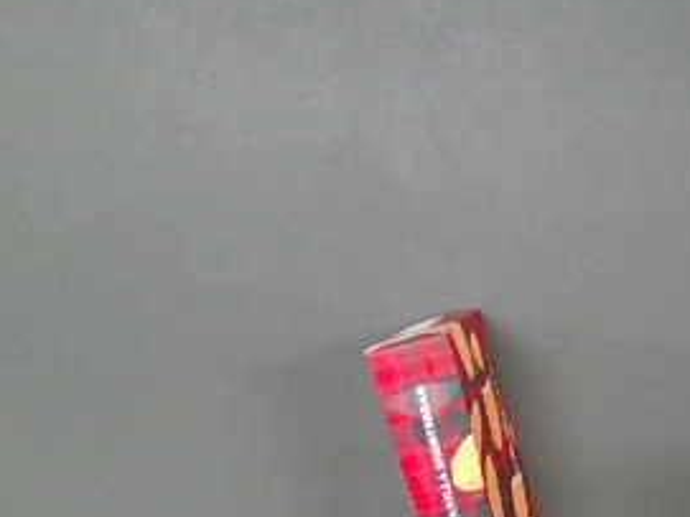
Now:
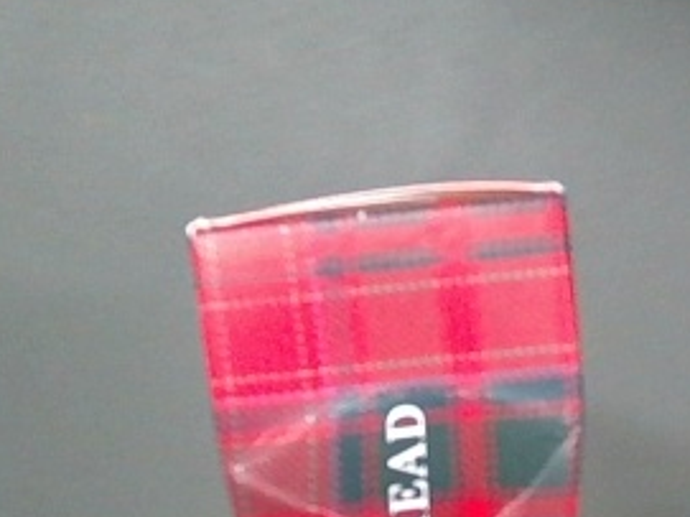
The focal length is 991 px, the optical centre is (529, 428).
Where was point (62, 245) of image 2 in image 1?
[494, 292]
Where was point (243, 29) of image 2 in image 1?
[617, 73]
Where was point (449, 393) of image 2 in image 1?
out of view
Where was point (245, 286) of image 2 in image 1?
moved
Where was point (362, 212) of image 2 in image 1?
moved
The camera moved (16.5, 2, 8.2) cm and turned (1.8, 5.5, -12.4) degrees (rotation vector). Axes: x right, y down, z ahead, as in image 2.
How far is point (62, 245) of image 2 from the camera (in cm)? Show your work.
In image 1: (494, 292)
Lens distortion: small
Corrected for the turn = (494, 292) rotated by (-1.8, -5.5, 12.4) degrees = (426, 308)
Parallax in x = 426 - 62 = 364 px
Pixels from centre = 426 - 529 = -103 px
Depth = (focal length * move right - pixels from centre * move ahead) / parallax = (991 * 16.5 - (-103) * 8.2) / 364 = (16351.5 - (-844.6)) / 364 = 17196.1 / 364 = 47.2 cm
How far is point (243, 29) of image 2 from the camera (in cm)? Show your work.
In image 1: (617, 73)
Lens distortion: small
Corrected for the turn = (617, 73) rotated by (-1.8, -5.5, 12.4) degrees = (591, 126)
Parallax in x = 591 - 243 = 348 px
Pixels from centre = 591 - 529 = 62 px
Depth = (focal length * move right - pixels from centre * move ahead) / parallax = (991 * 16.5 - 62 * 8.2) / 348 = (16351.5 - 508.4) / 348 = 15843.1 / 348 = 45.5 cm
